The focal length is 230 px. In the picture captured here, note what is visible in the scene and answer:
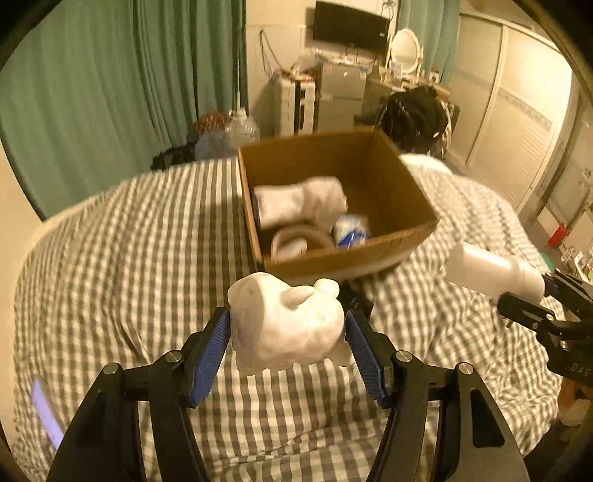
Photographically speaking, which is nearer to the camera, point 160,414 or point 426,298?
point 160,414

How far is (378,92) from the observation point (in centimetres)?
125.3

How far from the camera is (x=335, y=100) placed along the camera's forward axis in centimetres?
128.1

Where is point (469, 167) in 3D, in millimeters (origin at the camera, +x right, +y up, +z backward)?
(1710, 807, -1548)

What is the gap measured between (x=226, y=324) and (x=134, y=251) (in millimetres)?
213

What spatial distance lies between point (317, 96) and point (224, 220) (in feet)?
4.669

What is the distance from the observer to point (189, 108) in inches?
52.93

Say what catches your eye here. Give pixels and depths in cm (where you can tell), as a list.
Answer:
- small fridge (341,93): 124.1 cm
- lit phone (45,412)
- open cardboard box (404,193): 23.4 cm
- white animal figurine (285,321): 9.4 cm

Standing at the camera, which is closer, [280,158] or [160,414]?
[160,414]

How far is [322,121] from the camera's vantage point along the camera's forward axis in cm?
140.1

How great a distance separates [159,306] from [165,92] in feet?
5.464

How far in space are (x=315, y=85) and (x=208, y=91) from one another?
2.606 ft

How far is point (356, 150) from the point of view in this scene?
0.284 metres

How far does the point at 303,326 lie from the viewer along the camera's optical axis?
9.4cm

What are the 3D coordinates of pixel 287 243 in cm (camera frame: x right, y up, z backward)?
(-0.2, 0.9, -24.2)

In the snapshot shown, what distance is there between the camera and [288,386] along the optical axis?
0.604 feet

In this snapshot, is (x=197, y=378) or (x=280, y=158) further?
(x=280, y=158)

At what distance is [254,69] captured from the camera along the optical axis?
4.213 feet
